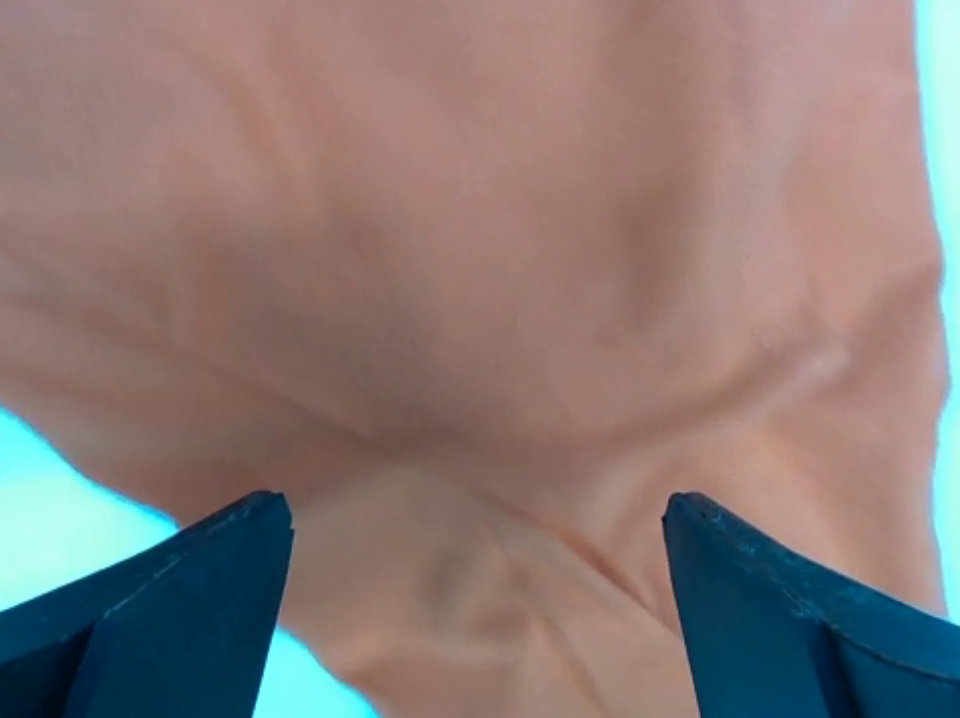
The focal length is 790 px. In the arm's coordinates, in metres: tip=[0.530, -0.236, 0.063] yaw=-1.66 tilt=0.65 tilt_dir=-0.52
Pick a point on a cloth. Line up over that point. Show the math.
Cloth: at (459, 230)
Spot straight below the gripper: (433, 443)
Gap right in the picture ≈ 0.006 m
Gap up in the picture ≈ 0.049 m
Picture right, in the arm's axes = (cos(yaw), sin(yaw)) = (cos(-1.66), sin(-1.66)) = (-0.089, -0.996)
Picture up, in the arm's axes = (-sin(yaw), cos(yaw)) = (0.996, -0.089)
Move = gap right * picture right + gap up * picture up = 0.006 * (-0.089, -0.996) + 0.049 * (0.996, -0.089) = (0.048, -0.010) m
New position = tip + move = (0.530, -0.236) + (0.048, -0.010) = (0.578, -0.246) m
Length of the move = sqrt(0.048^2 + (-0.010)^2) = 0.049 m
Lined up to begin with (within 0.02 m)? 0.049 >= 0.02, so no
